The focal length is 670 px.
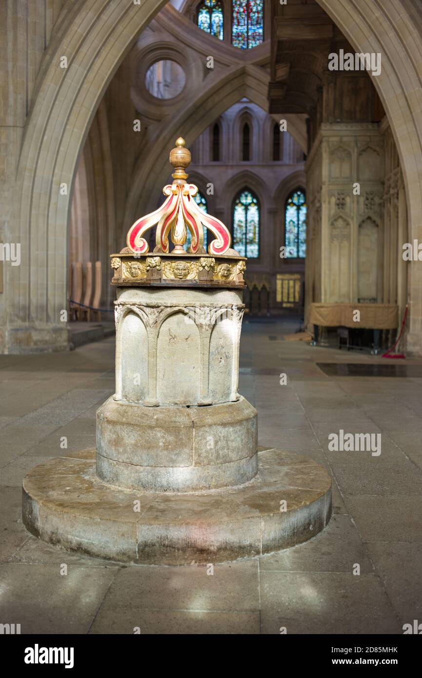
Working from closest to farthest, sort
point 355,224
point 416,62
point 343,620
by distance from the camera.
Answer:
point 343,620, point 416,62, point 355,224

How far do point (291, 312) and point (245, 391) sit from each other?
2985 centimetres

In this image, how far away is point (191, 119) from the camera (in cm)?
2855

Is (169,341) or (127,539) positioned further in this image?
(169,341)

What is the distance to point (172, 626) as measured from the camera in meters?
2.85

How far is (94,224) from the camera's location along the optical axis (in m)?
27.5

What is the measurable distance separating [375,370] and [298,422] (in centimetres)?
518

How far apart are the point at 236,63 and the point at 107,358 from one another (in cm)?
1828

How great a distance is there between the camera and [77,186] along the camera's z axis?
28.1m

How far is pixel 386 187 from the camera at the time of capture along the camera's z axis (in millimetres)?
17547

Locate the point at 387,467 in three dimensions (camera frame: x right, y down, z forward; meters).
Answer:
(1.41, 1.03, 5.38)

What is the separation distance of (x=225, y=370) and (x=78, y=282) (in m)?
21.0

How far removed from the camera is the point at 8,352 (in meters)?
15.1

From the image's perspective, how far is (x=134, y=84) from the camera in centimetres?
2808

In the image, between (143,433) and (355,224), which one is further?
(355,224)

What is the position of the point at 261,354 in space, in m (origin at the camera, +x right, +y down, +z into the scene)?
(1.11, 0.35, 14.73)

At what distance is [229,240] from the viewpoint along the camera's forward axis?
184 inches

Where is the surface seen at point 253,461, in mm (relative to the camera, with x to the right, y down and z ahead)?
(285, 824, 4500)

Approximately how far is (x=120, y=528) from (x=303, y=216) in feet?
125

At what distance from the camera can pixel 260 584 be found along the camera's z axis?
3277mm

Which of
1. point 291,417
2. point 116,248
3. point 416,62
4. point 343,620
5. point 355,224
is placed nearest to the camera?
point 343,620

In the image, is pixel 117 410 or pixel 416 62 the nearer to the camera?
pixel 117 410

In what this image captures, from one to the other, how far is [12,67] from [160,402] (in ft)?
43.6
